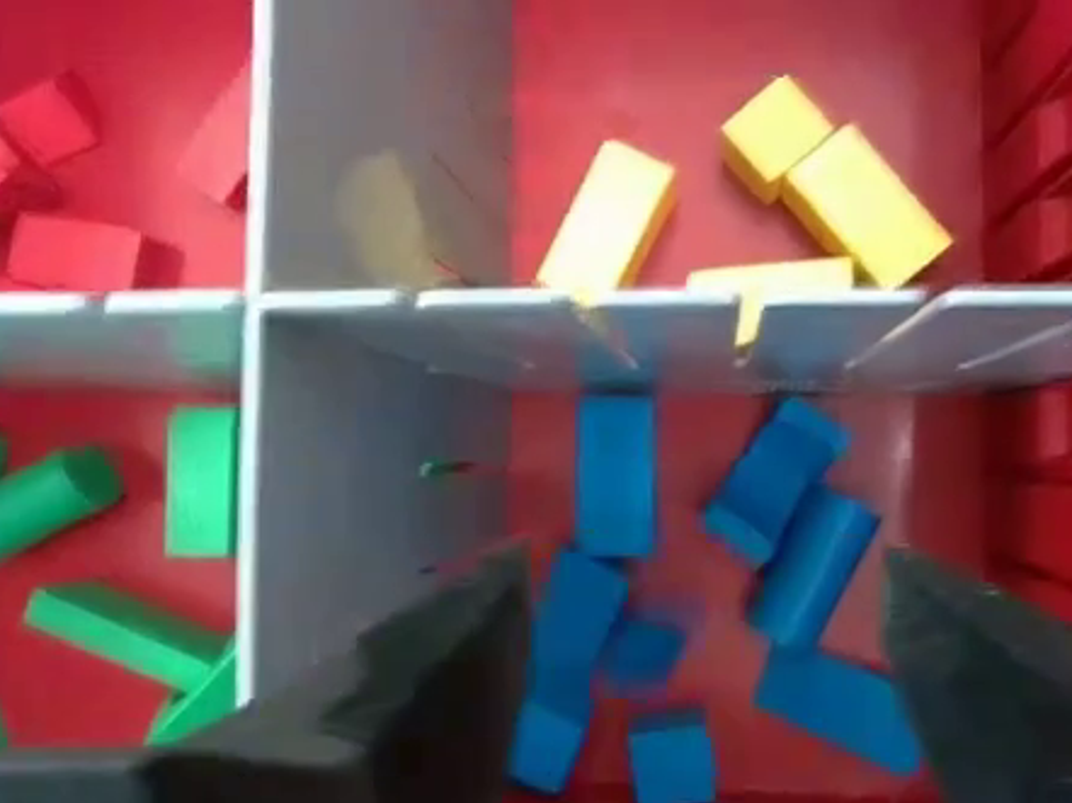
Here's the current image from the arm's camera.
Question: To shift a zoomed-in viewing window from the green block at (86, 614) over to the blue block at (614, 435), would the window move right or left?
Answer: right

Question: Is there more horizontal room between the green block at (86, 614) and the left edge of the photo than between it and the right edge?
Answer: no

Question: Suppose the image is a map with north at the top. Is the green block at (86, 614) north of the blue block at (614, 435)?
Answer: no

